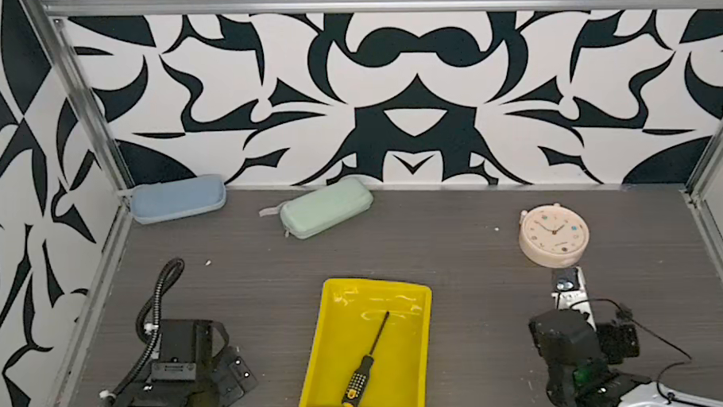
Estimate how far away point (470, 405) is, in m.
0.944
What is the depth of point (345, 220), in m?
1.175
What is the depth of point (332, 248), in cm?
115.8
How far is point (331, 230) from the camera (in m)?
1.167
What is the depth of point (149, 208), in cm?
117.7
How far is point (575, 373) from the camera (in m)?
0.698
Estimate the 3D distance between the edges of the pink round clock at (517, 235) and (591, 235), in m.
0.139
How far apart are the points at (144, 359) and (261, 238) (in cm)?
49.7
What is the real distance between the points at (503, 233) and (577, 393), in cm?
50.0
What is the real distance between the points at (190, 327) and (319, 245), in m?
0.490
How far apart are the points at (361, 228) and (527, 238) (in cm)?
31.8
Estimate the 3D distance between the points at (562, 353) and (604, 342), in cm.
14.5
